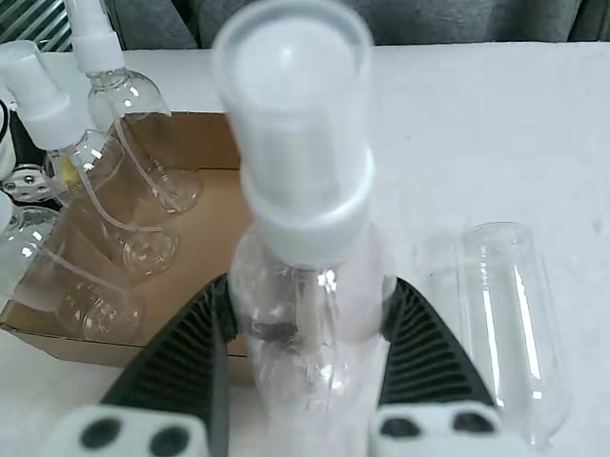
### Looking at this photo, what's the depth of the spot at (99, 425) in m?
0.071 m

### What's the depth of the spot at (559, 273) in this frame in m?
0.255 m

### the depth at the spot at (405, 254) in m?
0.272 m

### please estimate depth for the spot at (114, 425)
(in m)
0.072 m

